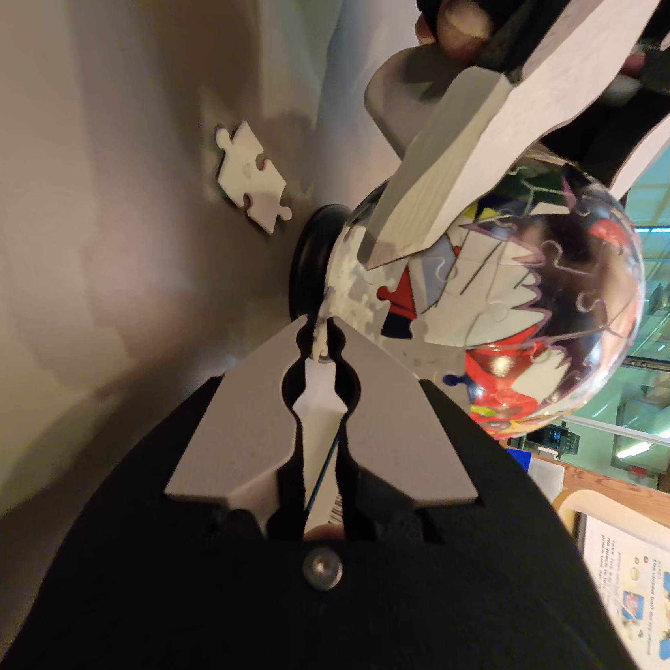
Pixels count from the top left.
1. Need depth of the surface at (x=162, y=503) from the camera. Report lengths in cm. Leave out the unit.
5.9
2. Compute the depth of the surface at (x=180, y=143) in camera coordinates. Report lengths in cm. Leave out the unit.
9.9
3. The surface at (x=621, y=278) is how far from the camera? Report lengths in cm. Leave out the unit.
10.2
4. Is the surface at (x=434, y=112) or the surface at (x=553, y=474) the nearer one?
surface at (x=434, y=112)
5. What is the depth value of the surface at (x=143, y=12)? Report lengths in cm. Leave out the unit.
8.6
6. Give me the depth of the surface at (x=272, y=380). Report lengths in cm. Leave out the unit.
9.3
